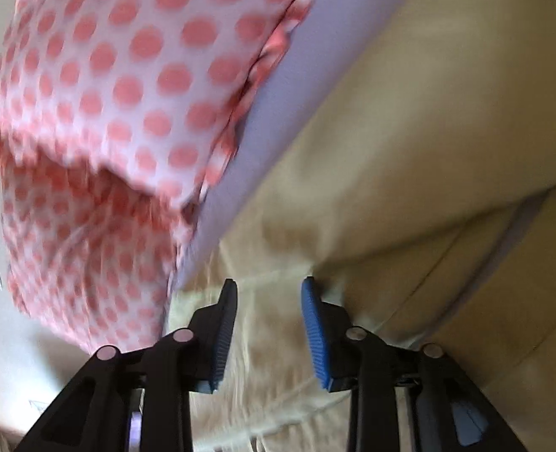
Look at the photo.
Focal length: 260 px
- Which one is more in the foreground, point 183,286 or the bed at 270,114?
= bed at 270,114
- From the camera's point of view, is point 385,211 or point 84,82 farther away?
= point 84,82
